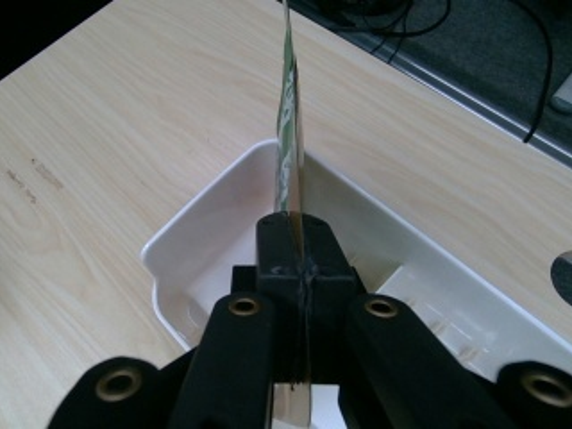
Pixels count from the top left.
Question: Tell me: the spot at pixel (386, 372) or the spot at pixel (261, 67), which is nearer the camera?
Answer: The spot at pixel (386, 372) is in front.

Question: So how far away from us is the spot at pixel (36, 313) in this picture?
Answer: It's 301 mm away.

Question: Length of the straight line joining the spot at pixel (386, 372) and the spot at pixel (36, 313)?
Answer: That's roughly 334 mm.

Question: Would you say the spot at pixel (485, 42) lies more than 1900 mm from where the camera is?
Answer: no

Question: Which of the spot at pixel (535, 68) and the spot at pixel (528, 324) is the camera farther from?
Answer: The farther one is the spot at pixel (535, 68).

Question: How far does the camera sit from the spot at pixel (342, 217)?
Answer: Around 279 mm.

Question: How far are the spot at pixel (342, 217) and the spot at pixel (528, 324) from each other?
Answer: My estimate is 122 mm.

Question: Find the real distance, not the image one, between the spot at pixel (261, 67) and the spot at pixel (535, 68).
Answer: About 1209 mm apart.

